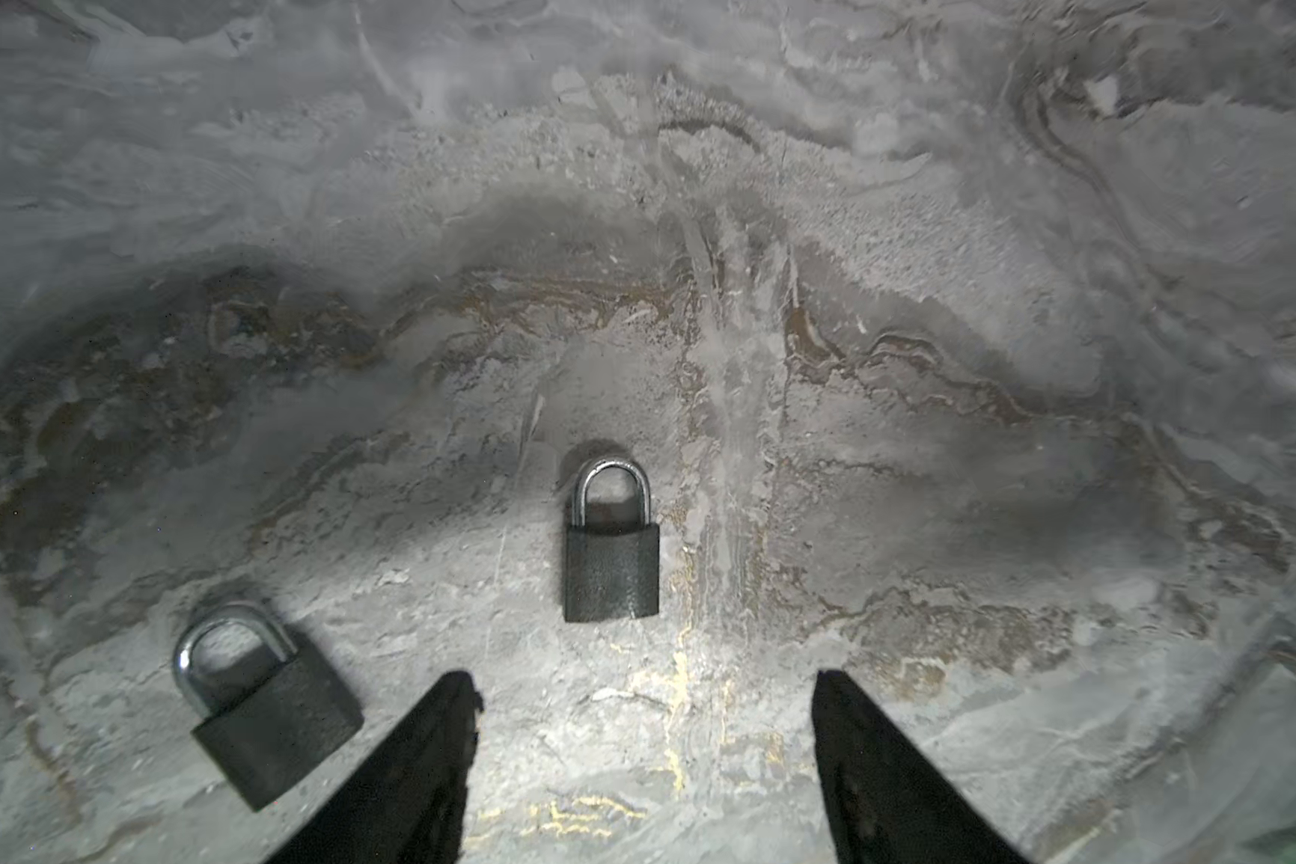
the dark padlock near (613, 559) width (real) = 3.0 cm
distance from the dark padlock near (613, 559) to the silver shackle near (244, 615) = 10.4 cm
